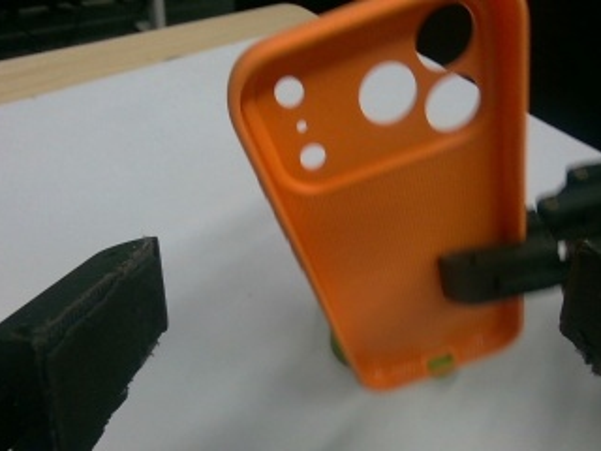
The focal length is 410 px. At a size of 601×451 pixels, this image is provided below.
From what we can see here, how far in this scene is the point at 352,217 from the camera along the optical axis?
0.420ft

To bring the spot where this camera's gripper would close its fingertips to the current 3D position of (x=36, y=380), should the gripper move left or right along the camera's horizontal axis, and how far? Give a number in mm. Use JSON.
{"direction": "left", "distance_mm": 53}

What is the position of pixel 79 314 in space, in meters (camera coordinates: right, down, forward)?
(-0.034, 0.014, 0.066)

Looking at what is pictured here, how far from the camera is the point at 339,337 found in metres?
0.157

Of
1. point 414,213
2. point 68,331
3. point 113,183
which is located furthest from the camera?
point 113,183

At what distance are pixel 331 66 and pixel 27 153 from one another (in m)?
0.268

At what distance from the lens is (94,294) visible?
70mm

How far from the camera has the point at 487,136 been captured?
0.117 m

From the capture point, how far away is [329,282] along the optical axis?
142 mm

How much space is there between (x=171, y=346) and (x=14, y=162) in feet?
0.572

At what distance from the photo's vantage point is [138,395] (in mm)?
195

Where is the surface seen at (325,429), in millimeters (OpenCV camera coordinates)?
(13, 99, 197)

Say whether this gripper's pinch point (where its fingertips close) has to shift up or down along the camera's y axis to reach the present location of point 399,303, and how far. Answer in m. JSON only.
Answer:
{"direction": "down", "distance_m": 0.023}

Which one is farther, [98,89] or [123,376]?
[98,89]

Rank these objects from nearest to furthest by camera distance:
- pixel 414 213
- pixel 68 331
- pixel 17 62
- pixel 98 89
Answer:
pixel 68 331 → pixel 414 213 → pixel 98 89 → pixel 17 62

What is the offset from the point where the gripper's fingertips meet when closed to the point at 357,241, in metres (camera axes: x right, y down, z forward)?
(0.002, -0.002, 0.022)

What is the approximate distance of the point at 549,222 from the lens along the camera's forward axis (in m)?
0.154

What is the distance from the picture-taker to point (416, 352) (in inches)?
6.99

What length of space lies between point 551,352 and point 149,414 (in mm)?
233

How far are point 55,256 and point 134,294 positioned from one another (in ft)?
0.624

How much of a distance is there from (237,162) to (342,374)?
0.176 m

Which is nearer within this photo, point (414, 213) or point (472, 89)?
point (414, 213)

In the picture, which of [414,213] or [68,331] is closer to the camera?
[68,331]

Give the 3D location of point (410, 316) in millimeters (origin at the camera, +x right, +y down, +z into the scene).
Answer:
(44, 37, 161)

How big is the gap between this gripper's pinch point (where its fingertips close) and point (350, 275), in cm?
3.1

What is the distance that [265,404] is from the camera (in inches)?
7.91

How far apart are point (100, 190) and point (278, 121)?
208mm
